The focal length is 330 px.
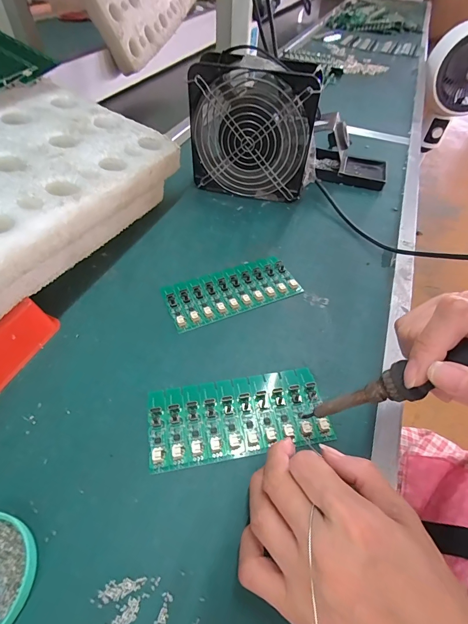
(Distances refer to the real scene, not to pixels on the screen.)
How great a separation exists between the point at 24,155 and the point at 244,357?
11.09 inches

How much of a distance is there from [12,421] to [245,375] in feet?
0.606

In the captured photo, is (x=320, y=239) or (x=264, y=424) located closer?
(x=264, y=424)

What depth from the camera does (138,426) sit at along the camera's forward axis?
251 millimetres

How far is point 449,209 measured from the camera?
177.4 centimetres

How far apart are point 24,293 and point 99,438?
0.136m

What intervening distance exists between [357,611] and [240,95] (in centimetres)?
44.3

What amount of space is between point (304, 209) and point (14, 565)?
453 millimetres

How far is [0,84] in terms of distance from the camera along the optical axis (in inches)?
14.09

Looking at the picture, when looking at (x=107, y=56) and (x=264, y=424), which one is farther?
(x=107, y=56)

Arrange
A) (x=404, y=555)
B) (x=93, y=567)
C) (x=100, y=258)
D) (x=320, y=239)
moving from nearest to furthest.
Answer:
(x=404, y=555)
(x=93, y=567)
(x=100, y=258)
(x=320, y=239)

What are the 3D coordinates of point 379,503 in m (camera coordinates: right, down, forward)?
(0.083, 0.109, 0.185)

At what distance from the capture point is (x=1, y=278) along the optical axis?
0.779ft

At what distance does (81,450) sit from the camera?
238 mm

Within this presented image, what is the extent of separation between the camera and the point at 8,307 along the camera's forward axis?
26.3 centimetres

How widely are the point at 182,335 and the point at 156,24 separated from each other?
0.746 metres

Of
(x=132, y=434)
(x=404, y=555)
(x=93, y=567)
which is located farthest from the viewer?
(x=132, y=434)

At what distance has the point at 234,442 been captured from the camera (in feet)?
0.789

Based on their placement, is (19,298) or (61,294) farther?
(61,294)

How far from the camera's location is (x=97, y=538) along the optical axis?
0.203 metres

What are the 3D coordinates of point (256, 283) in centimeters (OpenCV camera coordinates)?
(2.4, -3.1, 35.1)

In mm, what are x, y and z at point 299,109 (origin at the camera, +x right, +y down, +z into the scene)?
(74, -227, 366)

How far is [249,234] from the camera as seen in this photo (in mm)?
409
